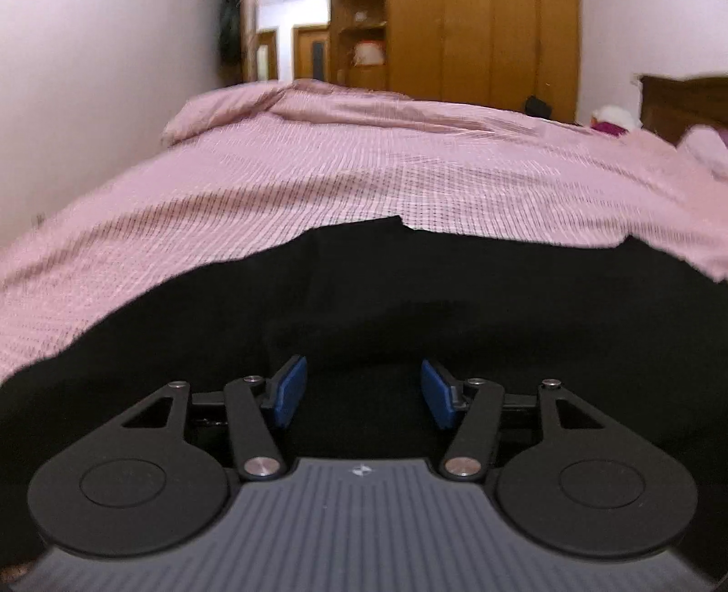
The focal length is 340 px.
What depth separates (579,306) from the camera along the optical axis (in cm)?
19.0

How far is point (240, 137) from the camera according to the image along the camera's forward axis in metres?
0.640

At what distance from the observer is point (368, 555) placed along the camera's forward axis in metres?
0.039

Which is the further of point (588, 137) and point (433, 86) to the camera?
point (433, 86)

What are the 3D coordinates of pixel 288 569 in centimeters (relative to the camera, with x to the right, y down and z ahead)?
(-1.1, 4.1, 3.6)

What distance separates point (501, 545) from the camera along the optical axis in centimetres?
3.8

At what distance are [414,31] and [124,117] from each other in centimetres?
205.2

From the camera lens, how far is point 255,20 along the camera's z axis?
211.0cm

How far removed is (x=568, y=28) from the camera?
173.7 centimetres

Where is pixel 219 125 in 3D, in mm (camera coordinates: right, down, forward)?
(-385, -434, 788)

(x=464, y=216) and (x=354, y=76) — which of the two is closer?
(x=464, y=216)

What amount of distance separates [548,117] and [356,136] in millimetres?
2375

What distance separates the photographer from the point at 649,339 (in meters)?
0.157

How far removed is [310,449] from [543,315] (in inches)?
5.78

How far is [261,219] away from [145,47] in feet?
6.930

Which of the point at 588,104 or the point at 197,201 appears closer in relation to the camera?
the point at 197,201

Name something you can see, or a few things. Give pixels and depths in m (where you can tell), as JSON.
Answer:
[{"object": "pink checked bedspread", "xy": [364, 173], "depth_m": 0.350}, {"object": "black garment", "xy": [455, 291], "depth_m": 0.200}, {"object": "white wall", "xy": [91, 91]}]

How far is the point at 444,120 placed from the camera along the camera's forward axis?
0.776 meters
